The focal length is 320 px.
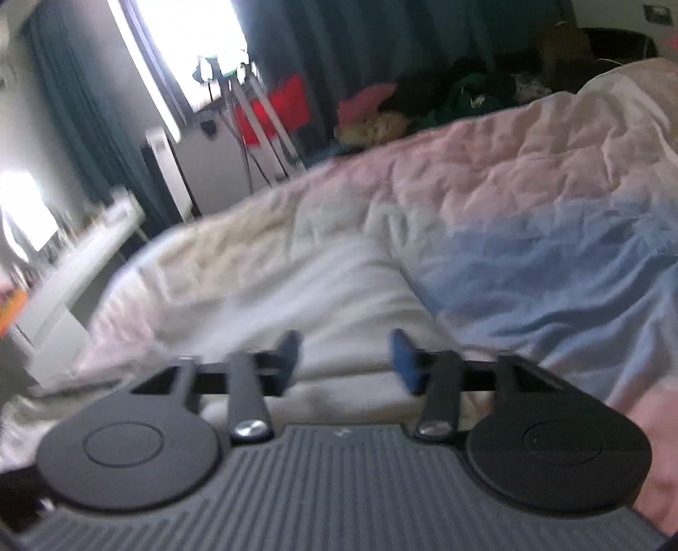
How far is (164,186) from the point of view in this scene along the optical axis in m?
1.007

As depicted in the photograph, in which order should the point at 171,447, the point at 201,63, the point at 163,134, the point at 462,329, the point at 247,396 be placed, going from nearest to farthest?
the point at 171,447 → the point at 247,396 → the point at 462,329 → the point at 201,63 → the point at 163,134

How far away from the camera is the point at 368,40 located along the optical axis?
1251 millimetres

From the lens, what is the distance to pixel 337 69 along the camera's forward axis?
4.404 feet

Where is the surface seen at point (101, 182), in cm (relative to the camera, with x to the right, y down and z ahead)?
(-170.4, -58.6, 166.5)

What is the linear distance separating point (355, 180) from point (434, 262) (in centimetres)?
23.8

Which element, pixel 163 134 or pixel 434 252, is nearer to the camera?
pixel 434 252

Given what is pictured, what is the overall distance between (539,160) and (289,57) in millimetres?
1413

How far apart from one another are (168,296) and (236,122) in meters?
0.895

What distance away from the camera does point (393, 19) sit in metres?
1.170

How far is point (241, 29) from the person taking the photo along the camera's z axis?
1209 mm

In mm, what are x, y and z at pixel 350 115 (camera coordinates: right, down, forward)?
(26, -659, 1272)

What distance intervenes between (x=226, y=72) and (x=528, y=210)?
1115mm

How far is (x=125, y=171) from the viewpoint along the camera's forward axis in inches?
65.14

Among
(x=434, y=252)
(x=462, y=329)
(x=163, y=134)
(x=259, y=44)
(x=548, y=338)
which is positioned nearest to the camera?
(x=548, y=338)

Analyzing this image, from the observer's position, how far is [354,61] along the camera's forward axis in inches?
51.79

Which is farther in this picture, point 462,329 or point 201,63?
point 201,63

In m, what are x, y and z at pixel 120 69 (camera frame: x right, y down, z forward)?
(-1.454, -1.276, 1.347)

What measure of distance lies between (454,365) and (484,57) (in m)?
1.705

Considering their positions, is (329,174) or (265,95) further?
(265,95)

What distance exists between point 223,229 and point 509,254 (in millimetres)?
486

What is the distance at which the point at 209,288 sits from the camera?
455mm

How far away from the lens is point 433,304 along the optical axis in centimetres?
25.6
